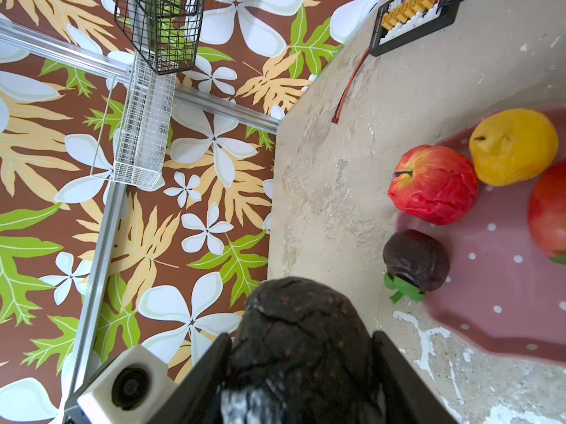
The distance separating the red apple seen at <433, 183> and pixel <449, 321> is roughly 5.1 inches.
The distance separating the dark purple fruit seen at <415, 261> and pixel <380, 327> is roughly 5.8 inches.
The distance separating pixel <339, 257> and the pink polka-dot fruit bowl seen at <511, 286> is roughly 9.8 inches.
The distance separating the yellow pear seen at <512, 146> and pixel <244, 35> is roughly 22.2 inches.
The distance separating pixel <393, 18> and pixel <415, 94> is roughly 4.8 inches.
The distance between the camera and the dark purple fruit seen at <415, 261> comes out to 8.5 inches.
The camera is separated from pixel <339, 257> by 16.5 inches.
